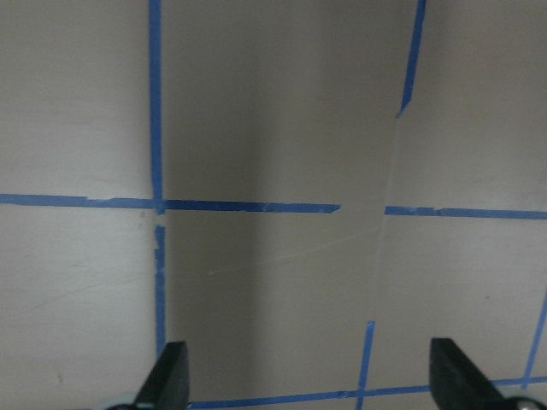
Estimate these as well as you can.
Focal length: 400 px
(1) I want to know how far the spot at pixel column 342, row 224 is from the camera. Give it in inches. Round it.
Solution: 18 inches
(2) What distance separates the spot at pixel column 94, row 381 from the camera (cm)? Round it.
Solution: 47 centimetres
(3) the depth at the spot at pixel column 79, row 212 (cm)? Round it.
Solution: 42 centimetres
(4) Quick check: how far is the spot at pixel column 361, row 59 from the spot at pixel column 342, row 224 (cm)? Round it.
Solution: 18 centimetres
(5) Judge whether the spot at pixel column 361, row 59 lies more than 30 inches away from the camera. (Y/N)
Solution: N
